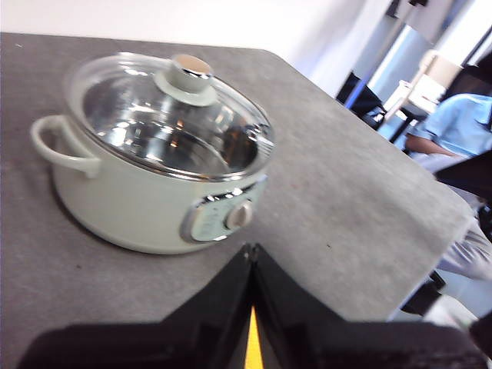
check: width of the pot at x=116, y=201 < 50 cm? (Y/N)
Y

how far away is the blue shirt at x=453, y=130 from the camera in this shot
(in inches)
Somewhere near 61.6 in.

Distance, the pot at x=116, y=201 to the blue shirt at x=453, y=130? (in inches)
Straight line: 63.9 in.

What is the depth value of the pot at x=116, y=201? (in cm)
The pot at x=116, y=201 sits about 33.8 cm away.

